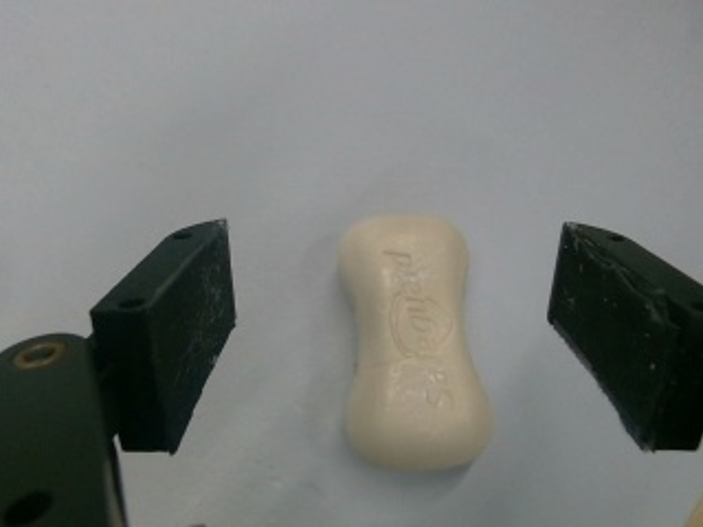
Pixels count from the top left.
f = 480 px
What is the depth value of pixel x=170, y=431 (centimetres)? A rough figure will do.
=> 8 centimetres
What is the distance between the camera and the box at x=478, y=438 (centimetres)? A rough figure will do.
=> Not found
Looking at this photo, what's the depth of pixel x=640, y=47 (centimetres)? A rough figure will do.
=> 25 centimetres
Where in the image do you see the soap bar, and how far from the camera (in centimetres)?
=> x=416, y=339, 16 centimetres
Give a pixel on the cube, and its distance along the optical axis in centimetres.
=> Cube not found
